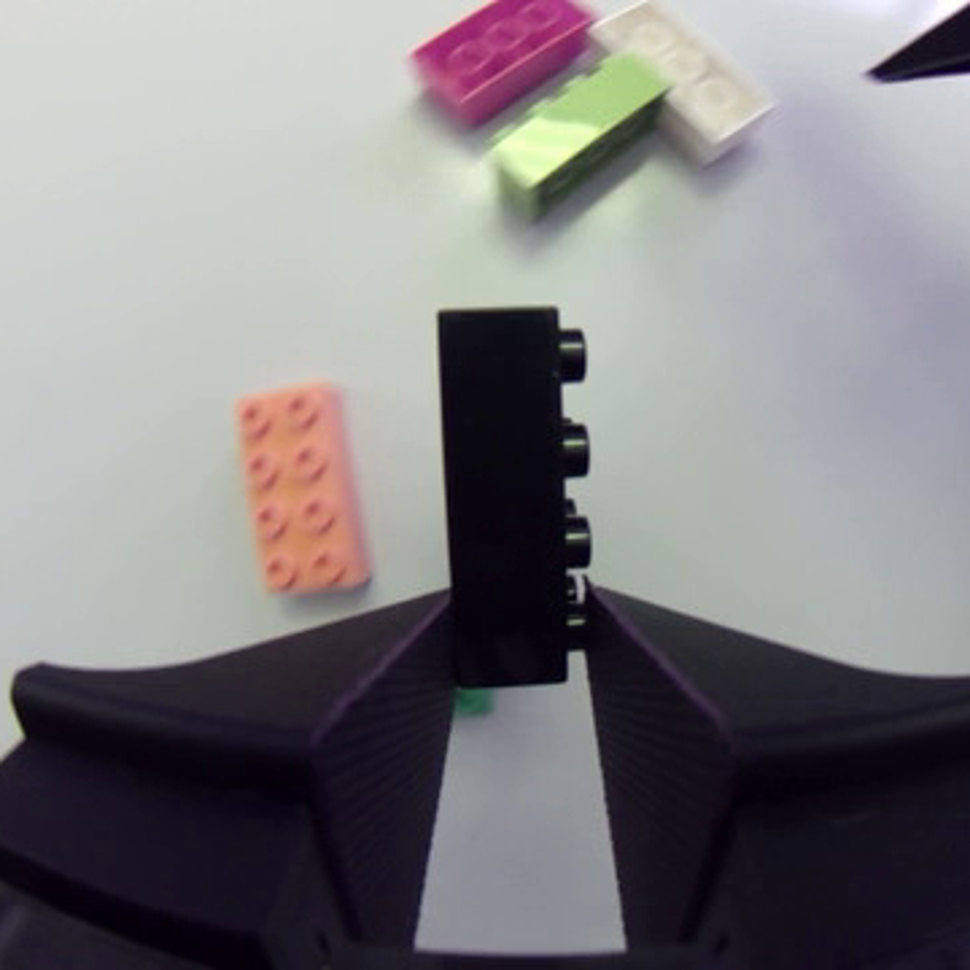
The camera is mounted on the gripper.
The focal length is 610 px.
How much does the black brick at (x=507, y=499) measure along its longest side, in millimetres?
Looks like 73 millimetres.
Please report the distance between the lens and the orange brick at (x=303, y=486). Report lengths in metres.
0.176 metres or so.
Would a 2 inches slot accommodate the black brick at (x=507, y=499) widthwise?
yes
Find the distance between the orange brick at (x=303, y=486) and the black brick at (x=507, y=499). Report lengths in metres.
approx 0.089 metres
